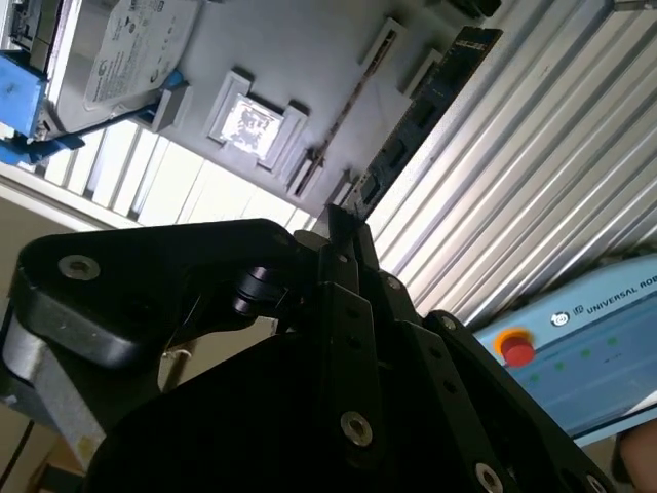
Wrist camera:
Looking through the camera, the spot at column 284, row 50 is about 29.0 cm away.
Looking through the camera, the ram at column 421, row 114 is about 13.8 cm away.
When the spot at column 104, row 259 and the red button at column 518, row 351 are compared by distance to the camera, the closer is the spot at column 104, row 259.
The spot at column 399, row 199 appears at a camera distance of 35.4 cm.
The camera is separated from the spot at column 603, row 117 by 32.2 cm.
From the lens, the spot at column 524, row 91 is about 31.2 cm away.
